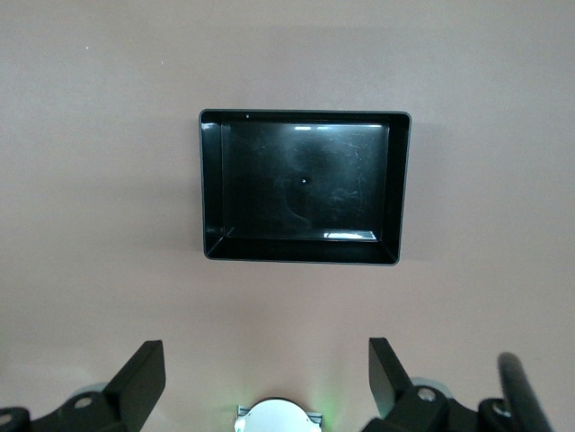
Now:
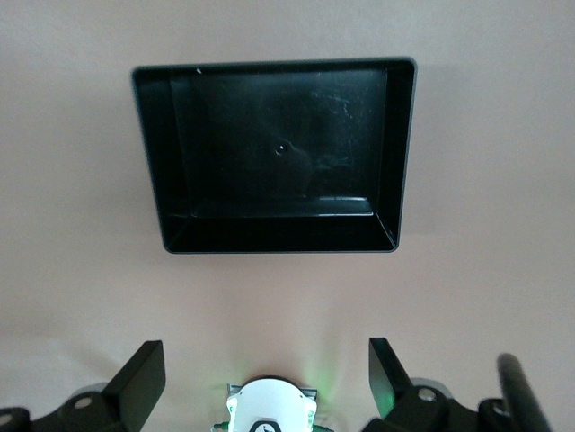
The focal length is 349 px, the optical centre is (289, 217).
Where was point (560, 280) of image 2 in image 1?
[541, 309]
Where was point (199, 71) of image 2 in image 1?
[247, 116]
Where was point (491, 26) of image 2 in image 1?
[466, 97]
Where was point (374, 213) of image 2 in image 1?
[377, 238]
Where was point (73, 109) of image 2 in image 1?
[140, 142]
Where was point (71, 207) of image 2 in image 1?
[122, 223]
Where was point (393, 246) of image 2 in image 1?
[394, 260]
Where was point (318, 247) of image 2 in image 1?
[332, 259]
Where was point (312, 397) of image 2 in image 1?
[317, 423]
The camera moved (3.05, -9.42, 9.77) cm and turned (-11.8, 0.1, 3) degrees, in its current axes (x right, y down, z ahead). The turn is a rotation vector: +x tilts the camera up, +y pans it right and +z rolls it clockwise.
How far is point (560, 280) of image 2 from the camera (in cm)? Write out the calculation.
In image 1: (541, 309)
Lens distortion: small
With the camera's turn undone = (541, 309) rotated by (11.8, -0.1, -3) degrees = (536, 222)
Disparity in y = 222 − 280 = -58 px
Pixels from centre = 222 − 217 = 5 px
Depth = (focal length × move down − pixels from centre × move ahead) ÷ disparity = (349 × (-9.42) − 5 × 9.77) ÷ (-58) = (-3287.58 − 48.85) ÷ (-58) = -3336.43 ÷ (-58) = 57.5 cm
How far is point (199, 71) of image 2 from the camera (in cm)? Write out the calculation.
In image 1: (247, 116)
Lens distortion: small
With the camera's turn undone = (247, 116) rotated by (11.8, -0.1, -3) degrees = (235, 35)
Disparity in x = 235 − 199 = 36 px
Pixels from centre = 235 − 289 = -54 px
Depth = (focal length × move right − pixels from centre × move ahead) ÷ disparity = (349 × 3.05 − (-54) × 9.77) ÷ 36 = (1064.45 − (-527.58)) ÷ 36 = 1592.03 ÷ 36 = 44.2 cm
